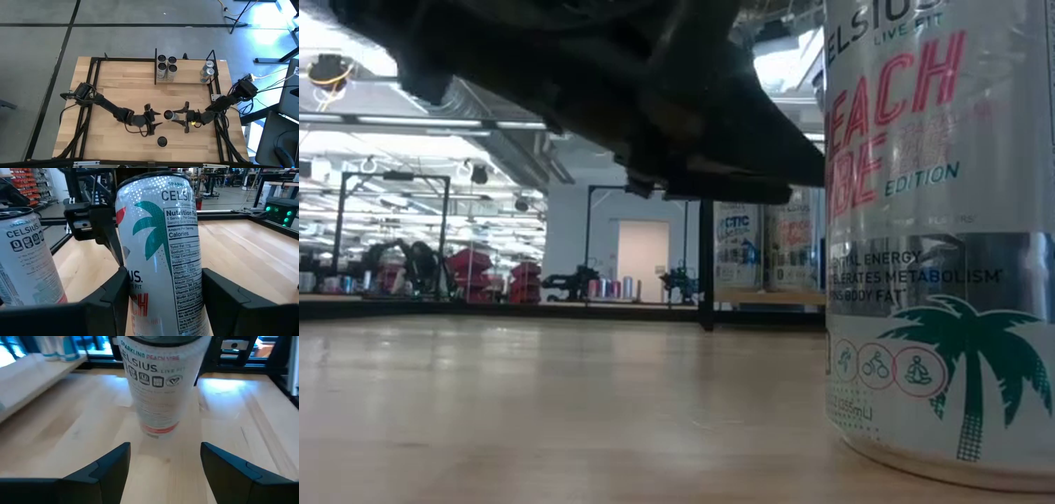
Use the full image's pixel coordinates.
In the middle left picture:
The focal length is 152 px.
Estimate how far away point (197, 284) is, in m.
0.090
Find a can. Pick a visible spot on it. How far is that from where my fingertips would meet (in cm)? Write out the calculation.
Where the fingertips would meet: pixel (163, 276), depth ≈ 10.9 cm
Can: pixel (159, 256), depth ≈ 8.4 cm
Ahead = object depth - fingertip depth = 8.4 - 10.9 = -2.5 cm
Right of the fingertips ≈ -0.5 cm
Down from the fingertips ≈ -1.5 cm
Total distance = sqrt(ahead^2 + right^2 + down^2) = sqrt((-2.5)^2 + (-0.5)^2 + (-1.5)^2) = 3.0 cm
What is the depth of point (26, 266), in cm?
14.8
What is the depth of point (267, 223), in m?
0.566
